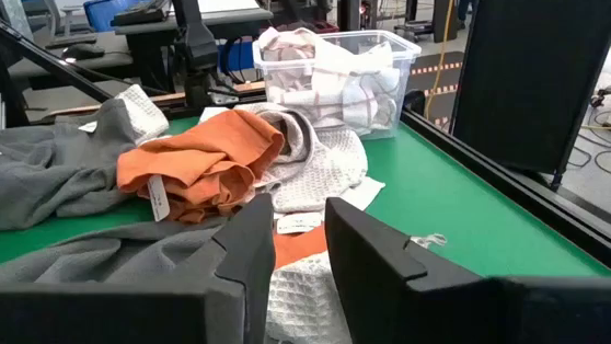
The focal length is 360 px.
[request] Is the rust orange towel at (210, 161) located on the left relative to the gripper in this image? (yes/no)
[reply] Yes.
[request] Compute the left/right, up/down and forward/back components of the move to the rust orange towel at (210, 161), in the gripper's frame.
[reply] Left by 7.8cm, then down by 10.4cm, then forward by 28.9cm.
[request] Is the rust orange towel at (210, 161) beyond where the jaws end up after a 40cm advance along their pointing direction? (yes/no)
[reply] No.
